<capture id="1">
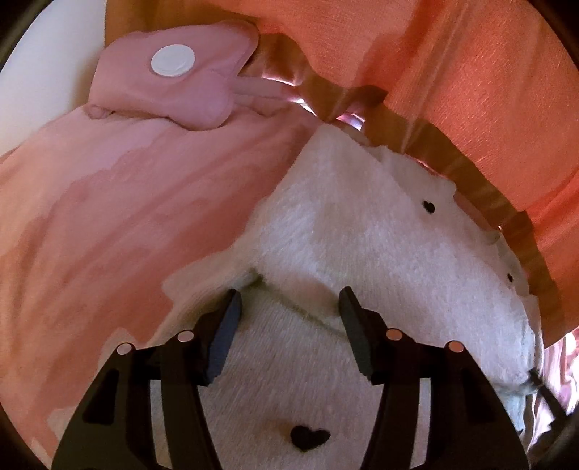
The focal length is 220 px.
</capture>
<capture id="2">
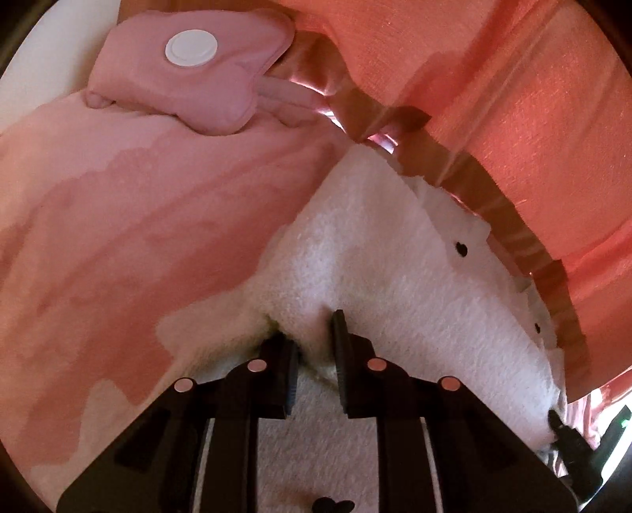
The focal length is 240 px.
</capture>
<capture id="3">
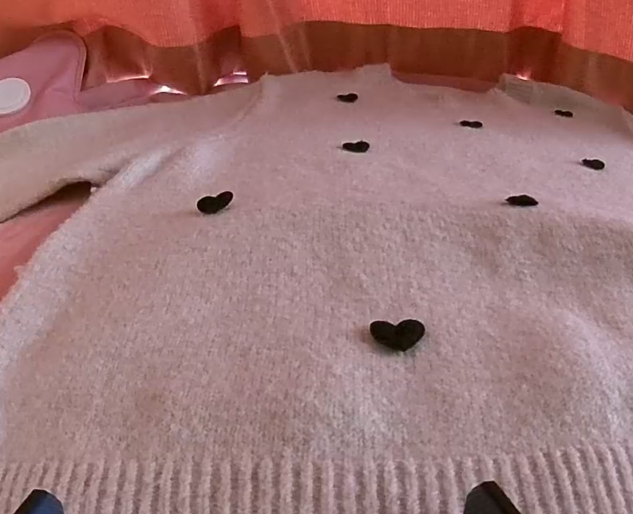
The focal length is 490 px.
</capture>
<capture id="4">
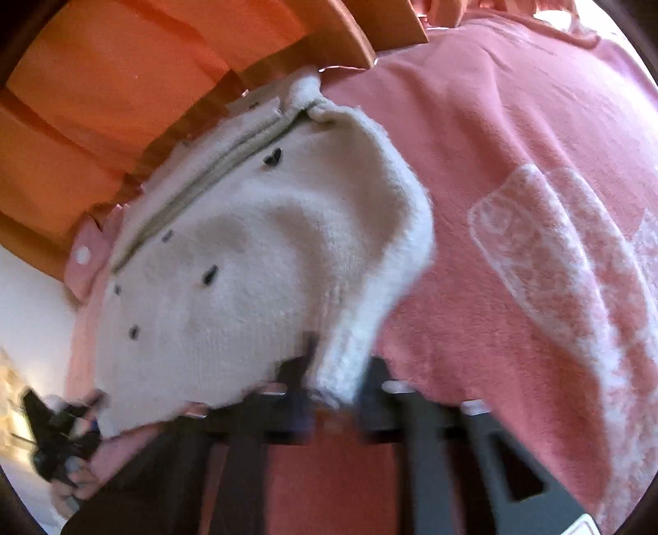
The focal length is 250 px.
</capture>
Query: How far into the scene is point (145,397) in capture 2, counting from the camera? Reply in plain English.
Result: Point (145,397) in capture 2 is at a depth of 0.07 m.
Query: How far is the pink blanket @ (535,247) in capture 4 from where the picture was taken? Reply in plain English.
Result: From the lens, the pink blanket @ (535,247) in capture 4 is about 0.11 m away.
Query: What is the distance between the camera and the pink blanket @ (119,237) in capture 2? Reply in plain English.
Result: The pink blanket @ (119,237) in capture 2 has a depth from the camera of 0.10 m.
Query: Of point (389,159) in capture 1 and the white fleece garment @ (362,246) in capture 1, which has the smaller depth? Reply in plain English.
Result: Looking at point (389,159) in capture 1 and the white fleece garment @ (362,246) in capture 1, what sits nearer the lens is the white fleece garment @ (362,246) in capture 1.
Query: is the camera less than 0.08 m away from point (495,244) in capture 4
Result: no
